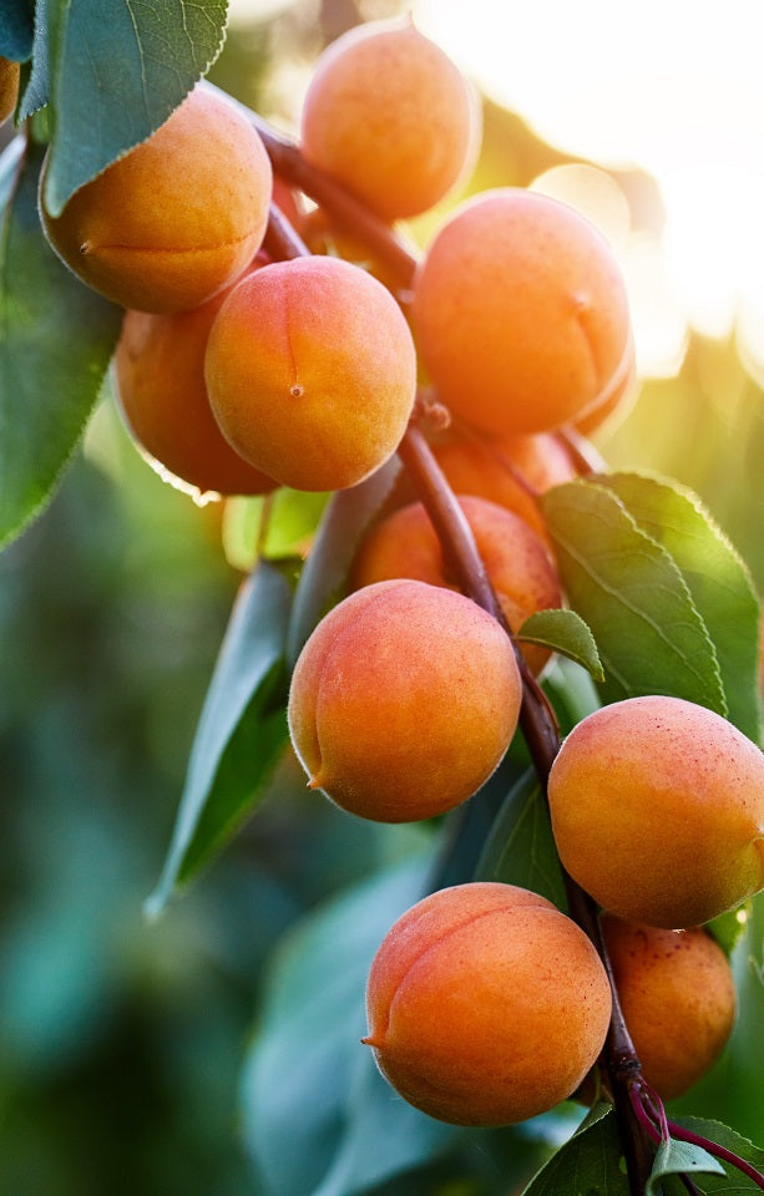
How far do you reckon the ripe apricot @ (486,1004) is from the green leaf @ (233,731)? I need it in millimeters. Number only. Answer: 124
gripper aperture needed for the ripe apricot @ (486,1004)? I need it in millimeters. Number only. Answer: 40
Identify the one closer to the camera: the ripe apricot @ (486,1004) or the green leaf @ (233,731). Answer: ripe apricot
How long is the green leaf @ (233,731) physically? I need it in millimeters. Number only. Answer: 82
